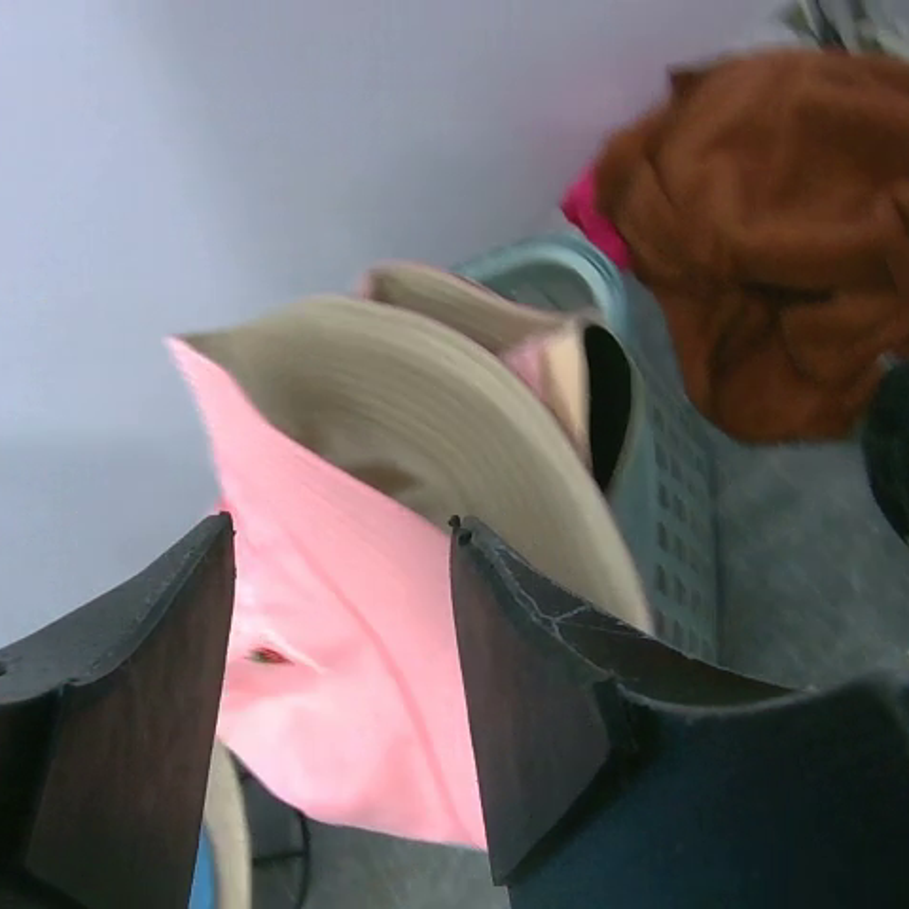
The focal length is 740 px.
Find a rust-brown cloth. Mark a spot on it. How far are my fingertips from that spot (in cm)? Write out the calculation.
Where the fingertips would meet: pixel (341, 540), depth ≈ 14.9 cm
Rust-brown cloth: pixel (781, 199), depth ≈ 42.1 cm
Forward = object depth - fingertip depth = 42.1 - 14.9 = 27.2 cm
Right of the fingertips ≈ 24.9 cm
Down from the fingertips ≈ -16.4 cm
Distance = √(forward² + right² + down²) = √(27.2² + 24.9² + (-16.4)²) = 40.4 cm
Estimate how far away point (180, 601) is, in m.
0.100
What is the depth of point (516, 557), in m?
0.121
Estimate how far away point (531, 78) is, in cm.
52.3
